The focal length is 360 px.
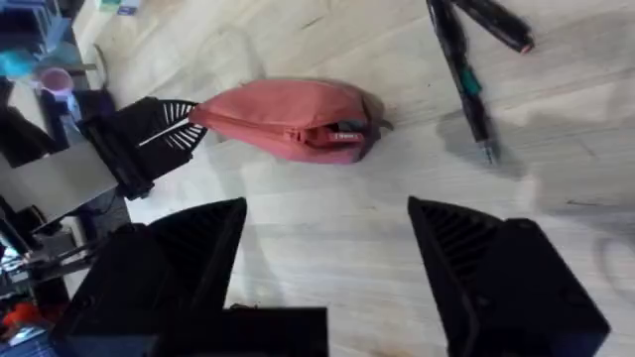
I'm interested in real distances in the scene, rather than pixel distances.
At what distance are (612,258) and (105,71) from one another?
3.161ft

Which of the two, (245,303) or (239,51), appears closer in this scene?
(239,51)

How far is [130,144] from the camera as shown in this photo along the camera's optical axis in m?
0.407

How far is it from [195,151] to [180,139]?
0.216 metres

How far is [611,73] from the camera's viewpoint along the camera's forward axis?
0.232 m

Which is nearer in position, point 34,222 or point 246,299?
point 34,222

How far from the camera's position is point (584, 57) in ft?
0.784

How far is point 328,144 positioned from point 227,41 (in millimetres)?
266

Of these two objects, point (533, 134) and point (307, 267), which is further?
point (307, 267)

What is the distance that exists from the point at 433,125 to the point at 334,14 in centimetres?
15.3

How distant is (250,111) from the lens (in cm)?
37.8

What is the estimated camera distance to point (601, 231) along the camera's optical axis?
0.256 metres

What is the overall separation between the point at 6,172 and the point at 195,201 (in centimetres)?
38.5

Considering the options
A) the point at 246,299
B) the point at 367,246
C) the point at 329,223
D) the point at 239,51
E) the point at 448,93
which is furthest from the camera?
the point at 246,299

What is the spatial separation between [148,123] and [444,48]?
323 mm

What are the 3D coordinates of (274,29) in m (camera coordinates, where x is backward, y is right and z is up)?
(-0.433, -0.057, 0.172)

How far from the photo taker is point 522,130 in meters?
0.275

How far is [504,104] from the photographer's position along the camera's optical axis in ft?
0.918

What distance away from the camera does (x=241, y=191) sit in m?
0.569

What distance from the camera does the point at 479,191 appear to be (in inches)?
12.18

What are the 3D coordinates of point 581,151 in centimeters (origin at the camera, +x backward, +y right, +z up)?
(-25.3, 18.1, 1.5)

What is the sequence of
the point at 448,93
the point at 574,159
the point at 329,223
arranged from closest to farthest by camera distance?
the point at 574,159 → the point at 448,93 → the point at 329,223

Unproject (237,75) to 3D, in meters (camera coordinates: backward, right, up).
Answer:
(-0.505, -0.117, 0.136)
